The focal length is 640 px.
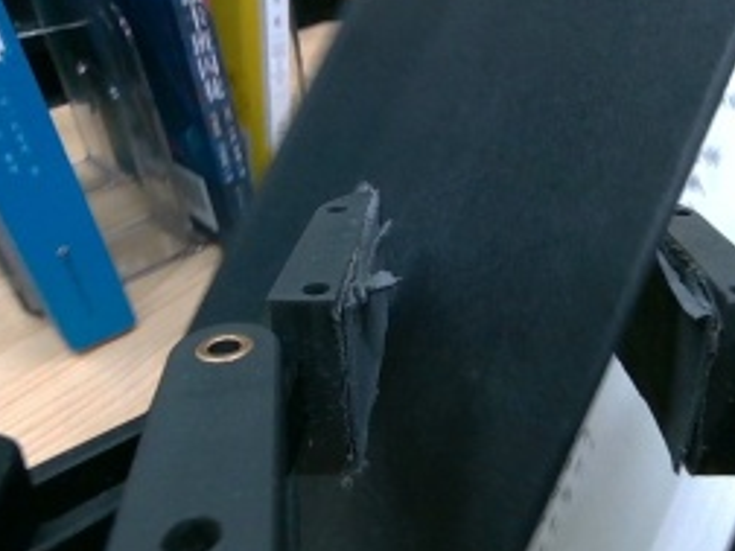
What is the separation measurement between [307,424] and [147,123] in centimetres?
25.8

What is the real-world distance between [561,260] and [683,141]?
0.073ft

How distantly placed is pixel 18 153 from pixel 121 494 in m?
0.200

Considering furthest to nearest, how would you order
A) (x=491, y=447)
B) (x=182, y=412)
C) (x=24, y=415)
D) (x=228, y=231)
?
(x=228, y=231), (x=24, y=415), (x=491, y=447), (x=182, y=412)

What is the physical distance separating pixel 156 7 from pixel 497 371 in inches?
9.27

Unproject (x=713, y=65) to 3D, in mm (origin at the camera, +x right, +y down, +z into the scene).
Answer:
(44, -27, 74)

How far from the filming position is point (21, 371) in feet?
0.935

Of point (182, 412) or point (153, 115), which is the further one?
point (153, 115)

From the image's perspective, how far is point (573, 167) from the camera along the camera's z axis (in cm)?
8.7

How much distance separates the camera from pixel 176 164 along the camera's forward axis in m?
0.326

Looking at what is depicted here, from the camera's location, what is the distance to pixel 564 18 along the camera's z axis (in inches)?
4.16

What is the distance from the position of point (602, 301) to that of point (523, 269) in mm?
14

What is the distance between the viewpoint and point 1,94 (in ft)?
0.740

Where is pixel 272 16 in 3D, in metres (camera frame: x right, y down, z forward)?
(-0.043, -0.121, 0.301)

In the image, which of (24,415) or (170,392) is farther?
(24,415)

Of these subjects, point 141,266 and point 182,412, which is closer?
point 182,412

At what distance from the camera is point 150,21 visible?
0.273 m

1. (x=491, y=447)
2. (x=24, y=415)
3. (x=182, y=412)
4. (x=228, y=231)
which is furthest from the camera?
(x=228, y=231)

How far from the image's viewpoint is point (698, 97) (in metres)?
0.075

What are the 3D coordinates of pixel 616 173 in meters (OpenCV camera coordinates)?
(0.033, -0.014, 0.081)

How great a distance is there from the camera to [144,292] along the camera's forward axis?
322 millimetres

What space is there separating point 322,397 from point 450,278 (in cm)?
3.1

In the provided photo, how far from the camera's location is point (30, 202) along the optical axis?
0.810 feet
